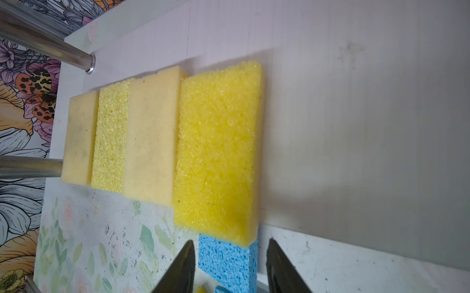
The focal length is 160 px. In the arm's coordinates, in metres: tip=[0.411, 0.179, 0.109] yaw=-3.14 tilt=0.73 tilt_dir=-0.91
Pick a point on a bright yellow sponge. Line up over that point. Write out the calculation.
Bright yellow sponge: pixel (218, 152)
Spot straight below the gripper: (243, 236)
Gap right in the image: about -0.019 m
Gap up in the image: about 0.053 m
Image right, in the arm's axes = (cos(yaw), sin(yaw)) = (cos(-3.14), sin(-3.14)) = (-1.000, -0.002)
Image up, in the arm's axes = (-sin(yaw), cos(yaw)) = (0.002, -1.000)
Move = gap right * image right + gap up * image up = -0.019 * (-1.000, -0.002) + 0.053 * (0.002, -1.000) = (0.019, -0.053) m
New position = tip + move = (0.411, 0.179) + (0.019, -0.053) = (0.430, 0.126) m
Distance to move = sqrt(0.019^2 + (-0.053)^2) = 0.056 m
Lined up already (within 0.02 m)? 0.056 >= 0.02, so no
